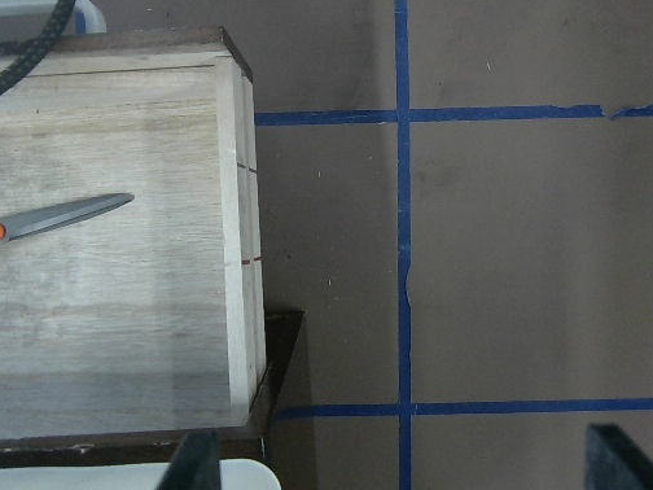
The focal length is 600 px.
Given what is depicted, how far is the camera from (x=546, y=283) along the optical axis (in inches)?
18.73

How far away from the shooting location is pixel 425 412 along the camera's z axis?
49.8 centimetres

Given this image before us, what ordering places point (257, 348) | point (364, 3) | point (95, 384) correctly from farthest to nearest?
point (364, 3)
point (95, 384)
point (257, 348)

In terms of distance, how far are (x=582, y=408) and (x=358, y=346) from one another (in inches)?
7.56

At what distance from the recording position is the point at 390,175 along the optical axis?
468mm

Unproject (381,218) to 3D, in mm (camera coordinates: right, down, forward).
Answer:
(44, -21, 474)

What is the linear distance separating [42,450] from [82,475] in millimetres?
23

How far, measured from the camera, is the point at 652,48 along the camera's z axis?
44.2 centimetres

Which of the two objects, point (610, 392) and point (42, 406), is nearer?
point (42, 406)

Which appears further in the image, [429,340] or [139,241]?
[429,340]

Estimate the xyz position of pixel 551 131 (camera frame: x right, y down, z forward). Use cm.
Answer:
(17.4, -8.8, 45.6)

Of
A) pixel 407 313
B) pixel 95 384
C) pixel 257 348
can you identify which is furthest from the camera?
pixel 407 313

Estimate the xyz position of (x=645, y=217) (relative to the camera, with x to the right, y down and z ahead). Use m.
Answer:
(0.252, -0.022, 0.463)

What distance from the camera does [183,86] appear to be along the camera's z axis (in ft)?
1.093

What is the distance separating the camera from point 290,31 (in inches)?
17.87

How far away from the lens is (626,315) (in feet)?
1.565

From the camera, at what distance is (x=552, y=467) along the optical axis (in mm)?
501

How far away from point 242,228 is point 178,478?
20.5 cm

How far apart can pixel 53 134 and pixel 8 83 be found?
6.0 cm

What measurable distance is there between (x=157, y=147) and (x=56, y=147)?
62 mm

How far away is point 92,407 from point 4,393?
54 millimetres

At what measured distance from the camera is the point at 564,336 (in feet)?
1.582

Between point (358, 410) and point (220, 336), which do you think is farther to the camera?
point (358, 410)
